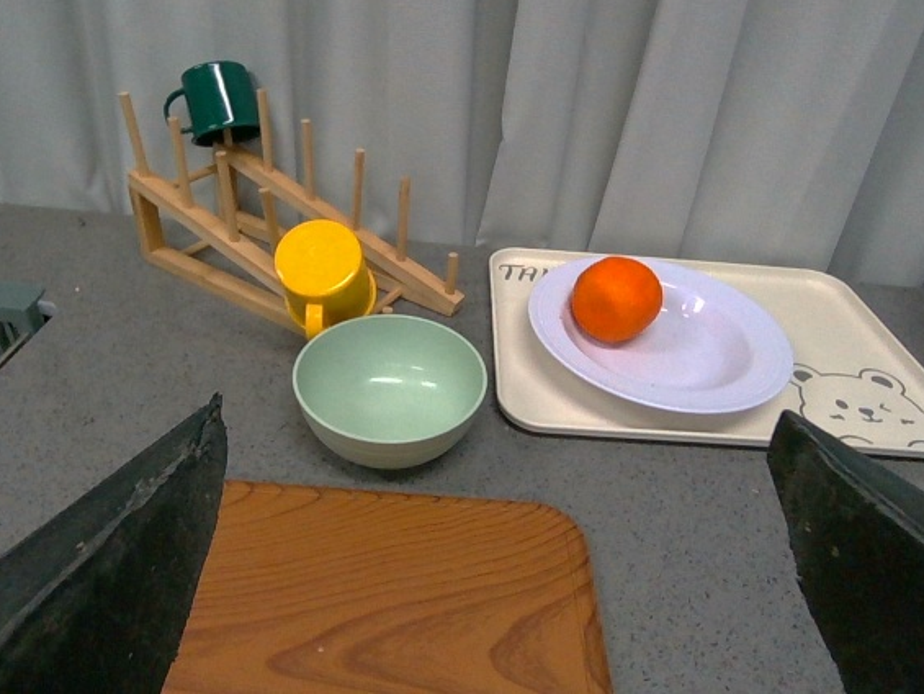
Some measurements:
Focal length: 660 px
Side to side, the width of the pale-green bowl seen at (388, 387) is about 13 cm.
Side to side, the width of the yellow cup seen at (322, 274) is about 7 cm.
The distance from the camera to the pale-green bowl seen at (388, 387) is 52 cm.
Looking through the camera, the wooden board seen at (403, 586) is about 37 cm away.
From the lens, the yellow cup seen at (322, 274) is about 50 cm away.
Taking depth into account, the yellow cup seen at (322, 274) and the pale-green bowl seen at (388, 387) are 10 cm apart.
